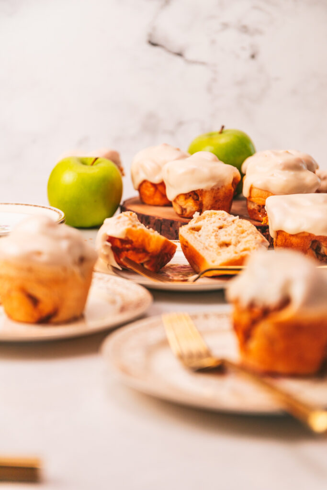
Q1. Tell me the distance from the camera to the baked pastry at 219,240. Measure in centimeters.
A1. The depth is 86.5 centimeters.

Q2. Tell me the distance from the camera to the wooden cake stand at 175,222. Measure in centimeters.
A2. The depth is 104.9 centimeters.

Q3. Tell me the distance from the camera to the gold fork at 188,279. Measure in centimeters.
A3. The depth is 81.5 centimeters.

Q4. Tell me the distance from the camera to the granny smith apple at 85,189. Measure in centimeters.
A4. The depth is 111.6 centimeters.

